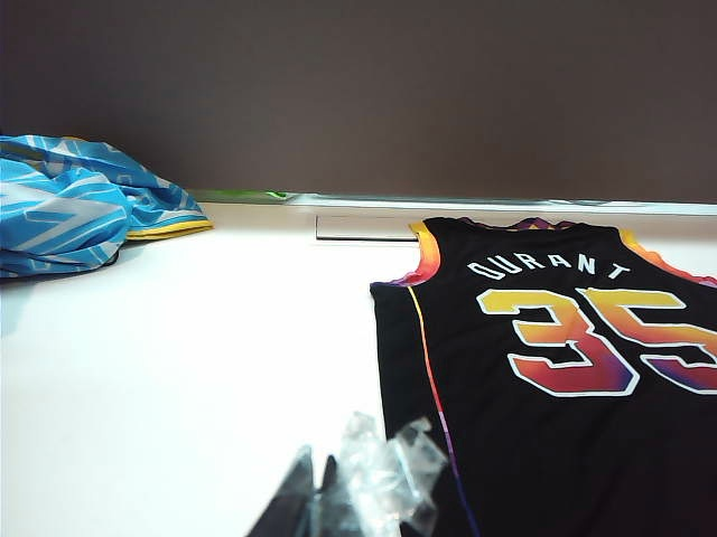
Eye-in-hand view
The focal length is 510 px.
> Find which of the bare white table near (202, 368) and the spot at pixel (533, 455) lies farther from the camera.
bare white table near (202, 368)
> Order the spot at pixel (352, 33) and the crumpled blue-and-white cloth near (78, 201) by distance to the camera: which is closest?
crumpled blue-and-white cloth near (78, 201)
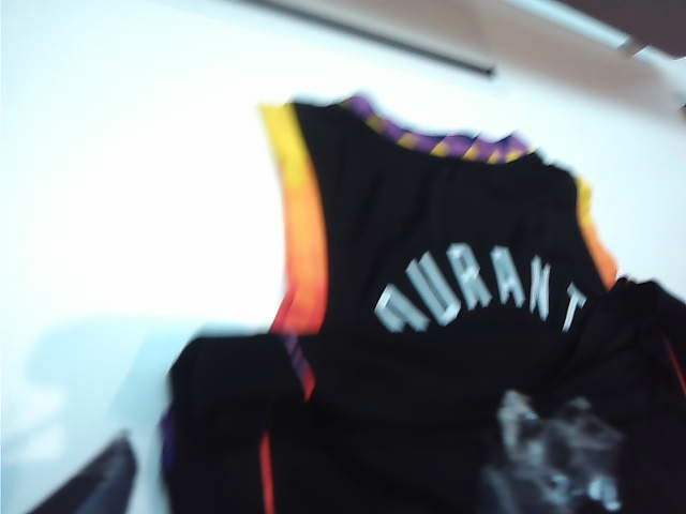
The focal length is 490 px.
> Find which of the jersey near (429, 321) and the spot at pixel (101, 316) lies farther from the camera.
jersey near (429, 321)
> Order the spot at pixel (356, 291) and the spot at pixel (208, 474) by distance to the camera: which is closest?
spot at pixel (208, 474)
